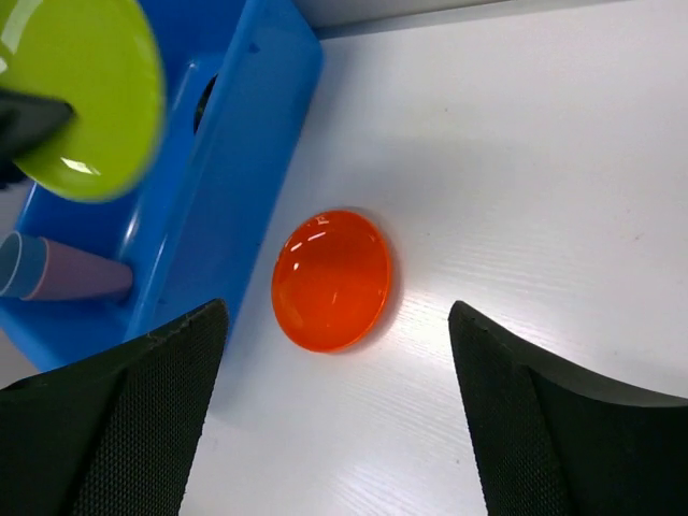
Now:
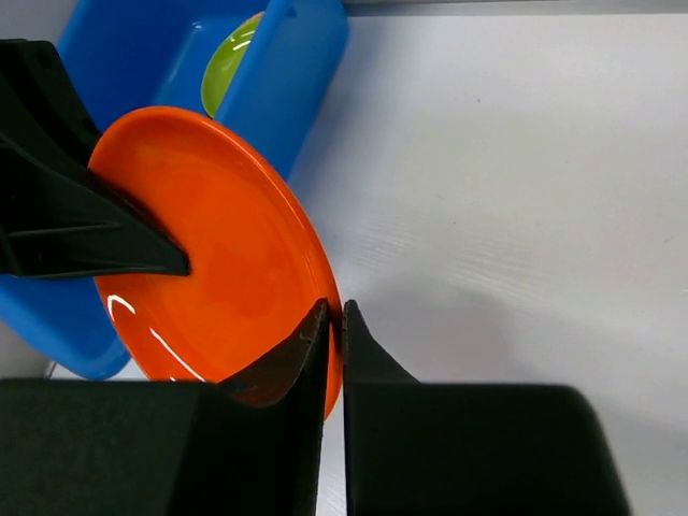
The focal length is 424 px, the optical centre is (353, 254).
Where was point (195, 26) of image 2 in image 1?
[189, 65]
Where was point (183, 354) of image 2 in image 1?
hidden
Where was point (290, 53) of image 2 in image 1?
[259, 85]
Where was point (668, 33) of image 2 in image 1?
[630, 20]
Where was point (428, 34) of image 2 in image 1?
[397, 48]
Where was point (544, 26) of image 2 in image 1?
[507, 26]
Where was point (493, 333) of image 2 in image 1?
hidden
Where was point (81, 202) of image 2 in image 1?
moved
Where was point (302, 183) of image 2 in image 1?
[289, 205]
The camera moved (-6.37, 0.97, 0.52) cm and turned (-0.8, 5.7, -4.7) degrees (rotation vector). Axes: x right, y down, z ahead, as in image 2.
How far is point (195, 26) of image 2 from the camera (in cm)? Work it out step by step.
In image 1: (189, 65)
Lens distortion: small
Without the rotation = (189, 65) rotated by (0.8, -5.7, 4.7) degrees = (155, 34)
Disparity in x = 155 - 195 = -40 px
Pixels from centre = 155 - 353 = -198 px
Depth = (focal length * move right - pixels from centre * move ahead) / disparity = (424 * (-6.37) - (-198) * 0.52) / (-40) = (-2700.88 - (-102.96)) / (-40) = -2597.92 / (-40) = 64.9 cm
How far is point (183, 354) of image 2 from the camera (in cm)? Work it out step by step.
In image 1: hidden, so can't triangulate
Estimated depth ~ 21.8 cm
